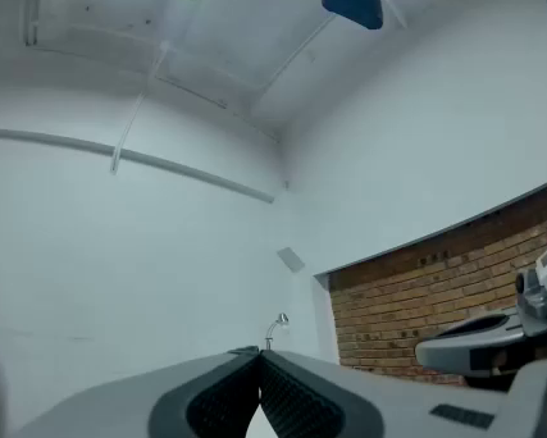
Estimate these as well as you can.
* **depth of pixel (x=163, y=109):** 134 cm
* **point-to-point distance pixel (x=196, y=168)–pixel (x=361, y=366):** 177 cm
* **camera range to pixel (x=205, y=140):** 147 cm
* **pixel (x=324, y=232) observed depth:** 143 cm
* **d(pixel (x=324, y=232), pixel (x=163, y=109)):** 156 cm
